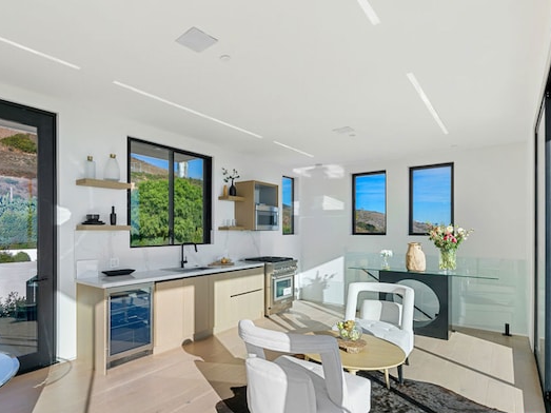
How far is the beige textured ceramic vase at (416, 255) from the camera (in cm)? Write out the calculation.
Edge pixels: (416, 242), (416, 271)
Actual size ≈ 39.0 cm
Size in pixels = 271 - 242 = 29 px
Focal length ≈ 350 px
Distance = focal length * actual size / size in pixels = 350 * 39.0 / 29 = 470.7 cm
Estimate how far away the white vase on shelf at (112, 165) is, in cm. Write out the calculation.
Edge pixels: (112, 153), (111, 180)
Actual size ≈ 30.8 cm
Size in pixels = sqrt((112 - 111)^2 + (180 - 153)^2) = 27 px
Distance = focal length * actual size / size in pixels = 350 * 30.8 / 27 = 399.3 cm
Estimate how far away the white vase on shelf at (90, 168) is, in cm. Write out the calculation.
Edge pixels: (89, 155), (89, 178)
Actual size ≈ 25.5 cm
Size in pixels = 178 - 155 = 23 px
Distance = focal length * actual size / size in pixels = 350 * 25.5 / 23 = 388.0 cm
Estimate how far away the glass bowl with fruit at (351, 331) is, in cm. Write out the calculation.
Edge pixels: (337, 329), (362, 330)
Actual size ≈ 20.1 cm
Size in pixels = sqrt((362 - 337)^2 + (330 - 329)^2) = 25 px
Distance = focal length * actual size / size in pixels = 350 * 20.1 / 25 = 281.4 cm
